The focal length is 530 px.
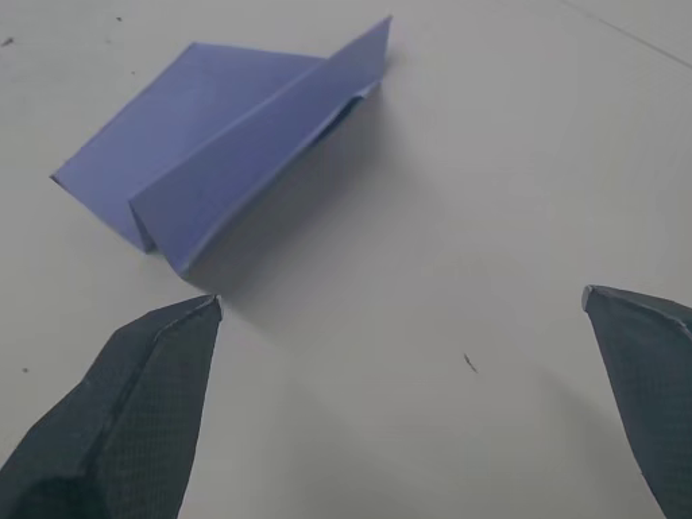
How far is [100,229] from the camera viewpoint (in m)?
0.186

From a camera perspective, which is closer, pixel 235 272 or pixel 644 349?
pixel 644 349

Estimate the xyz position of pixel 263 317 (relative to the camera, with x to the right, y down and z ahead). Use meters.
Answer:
(-0.024, 0.017, 0.158)

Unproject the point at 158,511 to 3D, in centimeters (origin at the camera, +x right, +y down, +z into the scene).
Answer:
(-2.6, 3.4, 7.3)

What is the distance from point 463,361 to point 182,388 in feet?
0.265

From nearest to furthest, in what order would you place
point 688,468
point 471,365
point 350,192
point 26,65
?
1. point 688,468
2. point 471,365
3. point 350,192
4. point 26,65

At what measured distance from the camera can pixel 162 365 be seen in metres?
0.074

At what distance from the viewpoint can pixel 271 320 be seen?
0.516 feet

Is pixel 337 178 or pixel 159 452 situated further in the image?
pixel 337 178

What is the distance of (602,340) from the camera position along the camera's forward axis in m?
0.096

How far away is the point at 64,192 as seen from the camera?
0.650 ft

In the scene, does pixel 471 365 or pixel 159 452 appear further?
pixel 471 365

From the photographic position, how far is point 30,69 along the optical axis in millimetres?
245

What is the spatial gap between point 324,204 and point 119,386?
0.123m

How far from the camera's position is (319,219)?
179 mm

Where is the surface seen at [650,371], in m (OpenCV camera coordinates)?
(0.047, 0.017, 0.079)

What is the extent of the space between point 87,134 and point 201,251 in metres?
0.099

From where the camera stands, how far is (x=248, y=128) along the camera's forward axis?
0.527ft

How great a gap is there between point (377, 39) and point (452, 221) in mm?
79

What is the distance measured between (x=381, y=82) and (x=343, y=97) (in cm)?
3.2

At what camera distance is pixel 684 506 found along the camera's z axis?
72 mm

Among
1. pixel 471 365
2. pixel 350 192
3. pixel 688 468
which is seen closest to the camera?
pixel 688 468

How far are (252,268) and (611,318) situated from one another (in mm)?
110
